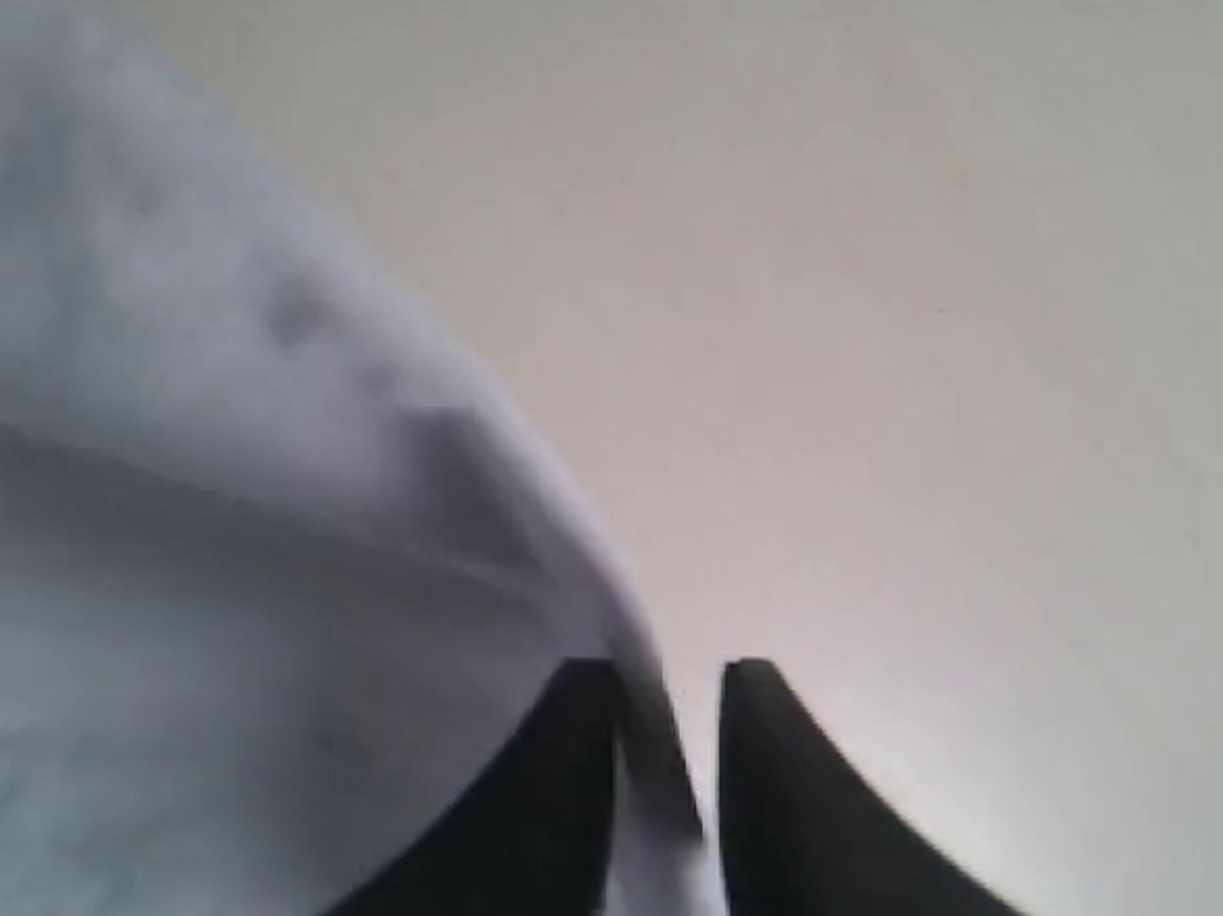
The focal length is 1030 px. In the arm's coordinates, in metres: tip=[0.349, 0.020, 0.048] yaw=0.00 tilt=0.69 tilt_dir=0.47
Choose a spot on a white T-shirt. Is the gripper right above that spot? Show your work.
White T-shirt: at (231, 613)
Where the gripper would land: (401, 605)
Gap right in the image ≈ -0.028 m
Gap up in the image ≈ 0.002 m
Image right, in the arm's axes = (cos(yaw), sin(yaw)) = (cos(0.00), sin(0.00)) = (1.000, 0.000)
Image up, in the arm's axes = (-sin(yaw), cos(yaw)) = (0.000, 1.000)
Move = gap right × image right + gap up × image up = -0.028 × (1.000, 0.000) + 0.002 × (0.000, 1.000) = (-0.028, 0.002) m
Target = tip + move = (0.349, 0.020) + (-0.028, 0.002) = (0.321, 0.022) m
Length of the move = √((-0.028)² + 0.002²) = 0.028 m
Lined up (within 0.02 m)? 0.028 ≥ 0.02, so no
